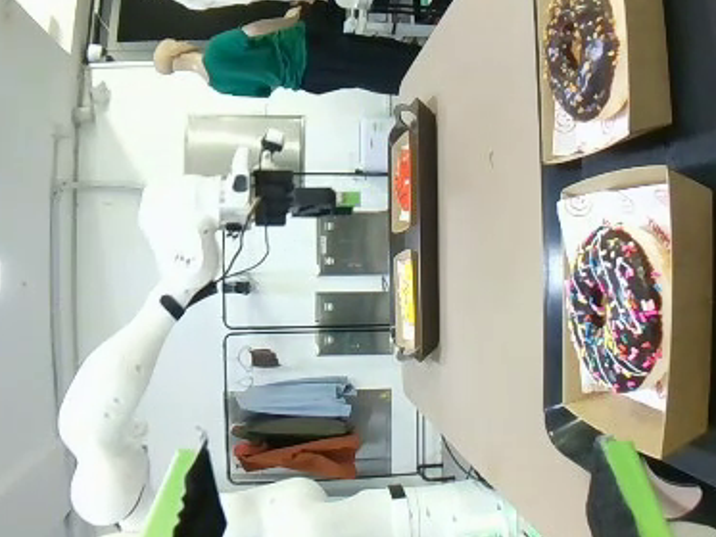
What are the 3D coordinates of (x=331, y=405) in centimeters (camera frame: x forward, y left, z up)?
(413.9, 16.5, -82.5)

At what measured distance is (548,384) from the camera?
19.16 inches

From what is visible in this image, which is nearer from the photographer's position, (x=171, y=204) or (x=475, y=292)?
(x=475, y=292)

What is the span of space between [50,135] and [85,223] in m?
0.652

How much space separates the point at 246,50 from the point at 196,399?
7.668ft

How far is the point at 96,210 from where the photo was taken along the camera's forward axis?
422.4 centimetres

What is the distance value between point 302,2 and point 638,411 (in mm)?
2844

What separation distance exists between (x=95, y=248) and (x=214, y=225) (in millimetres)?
3506

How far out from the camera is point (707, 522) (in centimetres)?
29.3

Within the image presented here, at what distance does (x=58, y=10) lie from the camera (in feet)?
12.458

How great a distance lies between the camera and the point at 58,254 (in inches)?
153.53

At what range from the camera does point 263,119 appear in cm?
431.3

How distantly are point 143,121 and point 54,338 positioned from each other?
1470 millimetres

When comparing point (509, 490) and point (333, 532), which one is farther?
point (333, 532)

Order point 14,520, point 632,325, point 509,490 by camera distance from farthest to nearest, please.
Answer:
point 14,520 → point 509,490 → point 632,325

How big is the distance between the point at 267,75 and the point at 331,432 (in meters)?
2.224

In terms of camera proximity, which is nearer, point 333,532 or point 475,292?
point 475,292

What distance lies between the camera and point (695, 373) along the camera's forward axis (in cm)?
30.9

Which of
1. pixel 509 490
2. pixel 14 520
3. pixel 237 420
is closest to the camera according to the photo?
pixel 509 490

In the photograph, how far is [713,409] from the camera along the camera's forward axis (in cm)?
31.3

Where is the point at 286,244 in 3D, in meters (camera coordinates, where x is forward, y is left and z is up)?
(4.324, 0.443, 0.149)

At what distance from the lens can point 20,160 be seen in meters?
3.349

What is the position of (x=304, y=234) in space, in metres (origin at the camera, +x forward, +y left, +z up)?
(4.332, 0.336, 0.209)
